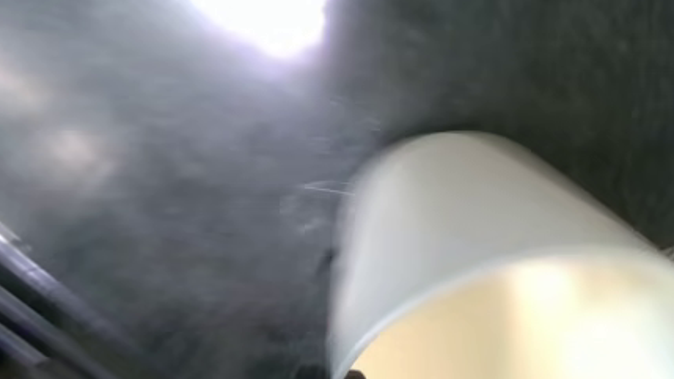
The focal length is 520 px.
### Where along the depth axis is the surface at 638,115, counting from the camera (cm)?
15

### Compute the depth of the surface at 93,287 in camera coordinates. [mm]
205

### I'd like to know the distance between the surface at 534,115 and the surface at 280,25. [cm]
8

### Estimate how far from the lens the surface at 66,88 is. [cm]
16

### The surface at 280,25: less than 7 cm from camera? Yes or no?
No

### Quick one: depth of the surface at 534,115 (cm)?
15

